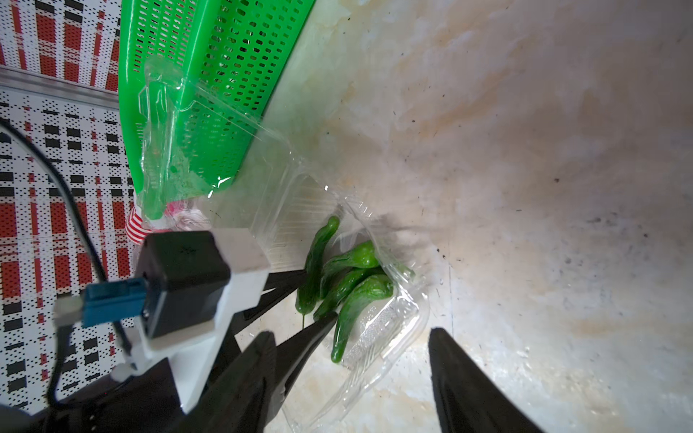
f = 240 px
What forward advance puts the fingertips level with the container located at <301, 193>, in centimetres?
18.3 cm

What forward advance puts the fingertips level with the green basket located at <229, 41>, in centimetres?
18.0 cm

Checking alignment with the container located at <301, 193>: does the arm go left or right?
Left

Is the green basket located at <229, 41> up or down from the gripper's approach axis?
Up

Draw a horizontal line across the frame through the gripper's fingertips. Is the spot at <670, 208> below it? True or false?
False

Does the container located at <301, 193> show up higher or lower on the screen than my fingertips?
Higher

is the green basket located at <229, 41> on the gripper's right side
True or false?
False

